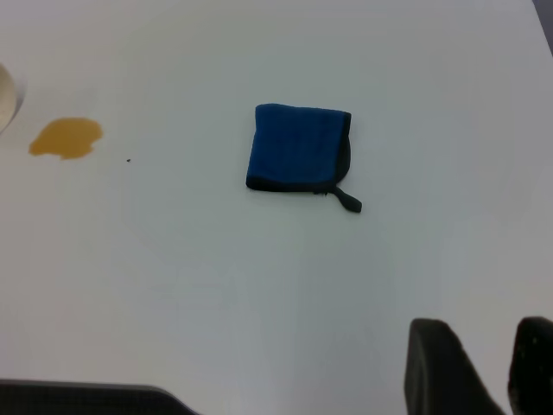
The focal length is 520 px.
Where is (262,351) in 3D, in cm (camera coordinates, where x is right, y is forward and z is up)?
(-0.9, 47.2, -12.5)

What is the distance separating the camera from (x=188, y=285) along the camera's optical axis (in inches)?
19.93

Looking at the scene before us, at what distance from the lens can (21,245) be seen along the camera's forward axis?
53.0 centimetres

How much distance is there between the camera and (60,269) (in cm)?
51.6

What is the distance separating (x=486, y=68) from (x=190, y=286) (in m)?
0.455

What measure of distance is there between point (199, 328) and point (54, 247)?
0.172 metres

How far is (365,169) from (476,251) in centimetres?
14.3

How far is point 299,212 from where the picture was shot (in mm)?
549

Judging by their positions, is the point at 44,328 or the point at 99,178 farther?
the point at 99,178

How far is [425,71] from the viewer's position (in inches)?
25.91

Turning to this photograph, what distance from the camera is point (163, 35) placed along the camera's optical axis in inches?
27.26

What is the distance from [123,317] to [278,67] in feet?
1.177

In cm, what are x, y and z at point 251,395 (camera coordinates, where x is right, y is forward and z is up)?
(-1.7, 45.3, -15.7)

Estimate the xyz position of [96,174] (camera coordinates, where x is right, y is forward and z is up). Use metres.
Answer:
(-0.191, 0.575, 0.041)

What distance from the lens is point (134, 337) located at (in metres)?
0.481

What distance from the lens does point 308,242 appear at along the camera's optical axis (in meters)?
0.531

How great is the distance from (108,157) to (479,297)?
413mm

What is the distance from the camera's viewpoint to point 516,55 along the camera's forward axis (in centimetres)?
67.4

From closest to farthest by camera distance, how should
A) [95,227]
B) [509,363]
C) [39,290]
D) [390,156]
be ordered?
[509,363] → [39,290] → [95,227] → [390,156]

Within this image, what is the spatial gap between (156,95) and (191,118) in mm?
56

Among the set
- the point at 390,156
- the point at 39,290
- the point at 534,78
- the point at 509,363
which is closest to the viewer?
the point at 509,363

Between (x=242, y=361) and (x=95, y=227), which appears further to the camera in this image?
(x=95, y=227)

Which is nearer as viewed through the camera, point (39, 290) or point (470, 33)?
point (39, 290)
